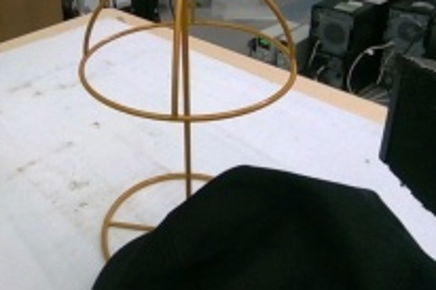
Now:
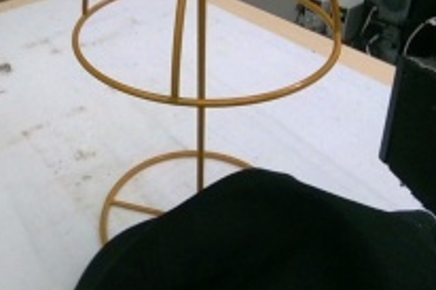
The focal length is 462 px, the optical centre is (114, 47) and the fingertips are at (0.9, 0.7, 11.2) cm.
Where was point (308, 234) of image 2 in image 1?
[293, 208]
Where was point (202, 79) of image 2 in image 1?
[188, 103]
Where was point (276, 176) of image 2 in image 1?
[263, 169]
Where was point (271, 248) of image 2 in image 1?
[266, 223]
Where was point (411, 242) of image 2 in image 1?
[366, 209]
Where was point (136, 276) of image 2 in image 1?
[157, 261]
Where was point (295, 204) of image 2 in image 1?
[280, 186]
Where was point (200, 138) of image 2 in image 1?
[186, 157]
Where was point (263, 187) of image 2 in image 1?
[254, 177]
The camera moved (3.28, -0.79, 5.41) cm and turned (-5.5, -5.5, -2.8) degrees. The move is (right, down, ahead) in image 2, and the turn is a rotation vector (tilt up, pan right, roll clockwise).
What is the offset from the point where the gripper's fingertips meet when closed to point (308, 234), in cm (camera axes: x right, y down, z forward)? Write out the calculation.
In image 1: (293, 208)
Lens distortion: small
Without the rotation = (293, 208) rotated by (5.5, 5.5, 2.8) degrees = (333, 175)
Shift in y = 175 - 234 = -59 px
Pixels from centre = 175 - 47 = 128 px
Depth = (focal length * move down - pixels from centre * move ahead) / shift = (462 * (-0.79) - 128 * 5.41) / (-59) = (-364.98 - 692.48) / (-59) = -1057.46 / (-59) = 17.9 cm
Right of the camera = (x - centre x) * depth / focal length = (308 - 114) * 17.9 / 462 = 7.5 cm
Down from the camera = (y - centre y) * depth / focal length = (234 - 47) * 17.9 / 462 = 7.2 cm
From the fingertips = (right, down, depth) - fingertips = (7.5, 7.2, 17.9) - (0.9, 0.7, 11.2) = (6.6, 6.5, 6.7) cm
Between the fingers? no
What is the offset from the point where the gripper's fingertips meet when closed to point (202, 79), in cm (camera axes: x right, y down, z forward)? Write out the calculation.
In image 1: (188, 103)
Lens distortion: small
Without the rotation = (188, 103) rotated by (5.5, 5.5, 2.8) degrees = (232, 64)
Shift in x = 232 - 202 = 30 px
Pixels from centre = 232 - 114 = 118 px
Depth = (focal length * move right - pixels from centre * move ahead) / shift = (462 * 3.28 - 118 * 5.41) / 30 = (1515.36 - 638.38) / 30 = 876.98 / 30 = 29.2 cm
Right of the camera = (x - centre x) * depth / focal length = (202 - 114) * 29.2 / 462 = 5.6 cm
Down from the camera = (y - centre y) * depth / focal length = (79 - 47) * 29.2 / 462 = 2.0 cm
From the fingertips = (right, down, depth) - fingertips = (5.6, 2.0, 29.2) - (0.9, 0.7, 11.2) = (4.7, 1.3, 18.0) cm
Between the fingers? no
